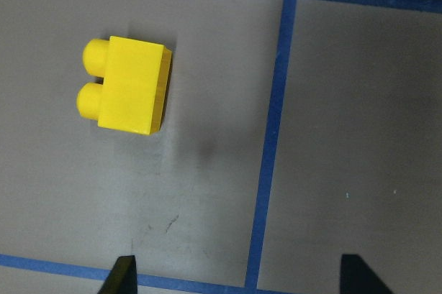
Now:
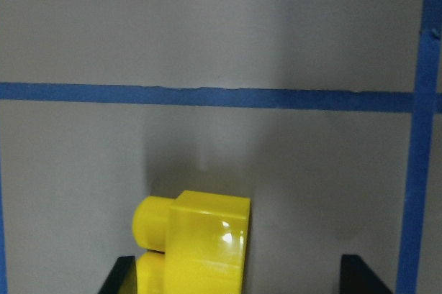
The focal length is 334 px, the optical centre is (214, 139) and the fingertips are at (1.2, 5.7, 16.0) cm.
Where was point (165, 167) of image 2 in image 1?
[110, 24]
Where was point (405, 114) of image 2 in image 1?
out of view
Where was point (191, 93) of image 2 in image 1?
out of view
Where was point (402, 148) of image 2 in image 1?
[276, 20]
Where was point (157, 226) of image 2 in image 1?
[99, 59]
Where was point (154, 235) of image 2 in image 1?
[97, 64]
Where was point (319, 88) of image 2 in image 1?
out of view
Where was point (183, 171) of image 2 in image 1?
[124, 26]
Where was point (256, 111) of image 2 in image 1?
out of view
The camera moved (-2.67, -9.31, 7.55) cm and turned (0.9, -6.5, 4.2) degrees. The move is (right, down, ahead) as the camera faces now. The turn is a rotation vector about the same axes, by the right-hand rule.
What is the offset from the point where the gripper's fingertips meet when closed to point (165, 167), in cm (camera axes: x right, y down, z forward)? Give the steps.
Same point in image 1: (110, 24)
Lens distortion: small
Without the rotation = (110, 24) rotated by (-0.9, 6.5, -4.2) degrees = (143, 39)
Parallax in y = 39 - 167 = -128 px
Pixels from centre = 39 - 139 = -100 px
Depth = (focal length × move down - pixels from centre × move ahead) / parallax = (334 × (-9.31) - (-100) × 7.55) / (-128) = (-3109.54 - (-755)) / (-128) = -2354.54 / (-128) = 18.4 cm
Right of the camera = (x - centre x) × depth / focal length = (165 - 214) × 18.4 / 334 = -2.7 cm
Down from the camera = (y - centre y) × depth / focal length = (167 - 139) × 18.4 / 334 = 1.5 cm
From the fingertips = (right, down, depth) - fingertips = (-2.7, 1.5, 18.4) - (1.2, 5.7, 16.0) = (-3.9, -4.2, 2.4) cm
Between the fingers? no
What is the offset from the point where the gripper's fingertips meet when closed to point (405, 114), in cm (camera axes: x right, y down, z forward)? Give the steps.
Same point in image 1: out of view, so can't triangulate
Depth ≈ 16.5 cm
Right of the camera = (x - centre x) × depth / focal length = (405 - 214) × 16.5 / 334 = 9.4 cm
Down from the camera = (y - centre y) × depth / focal length = (114 - 139) × 16.5 / 334 = -1.2 cm
From the fingertips = (right, down, depth) - fingertips = (9.4, -1.2, 16.5) - (1.2, 5.7, 16.0) = (8.2, -6.9, 0.5) cm
Between the fingers? no
